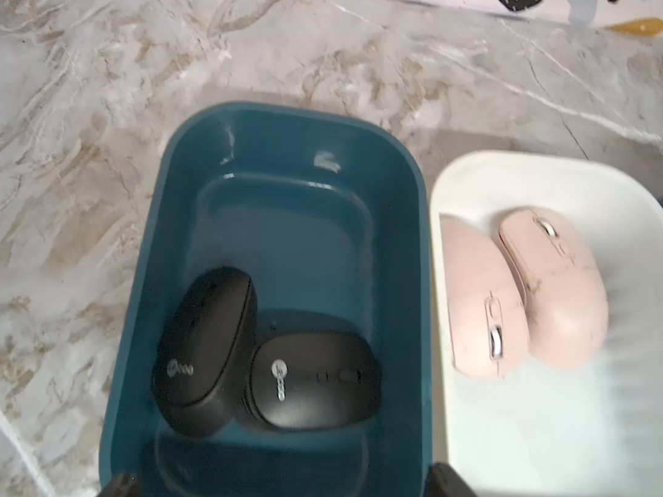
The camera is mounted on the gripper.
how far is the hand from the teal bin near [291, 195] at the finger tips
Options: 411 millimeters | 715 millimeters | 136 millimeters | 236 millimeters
236 millimeters
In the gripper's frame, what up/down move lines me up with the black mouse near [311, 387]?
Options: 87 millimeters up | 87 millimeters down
87 millimeters down
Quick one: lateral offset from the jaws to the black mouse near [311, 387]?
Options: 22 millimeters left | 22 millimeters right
22 millimeters right
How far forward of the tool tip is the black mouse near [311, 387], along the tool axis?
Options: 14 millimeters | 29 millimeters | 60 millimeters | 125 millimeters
125 millimeters
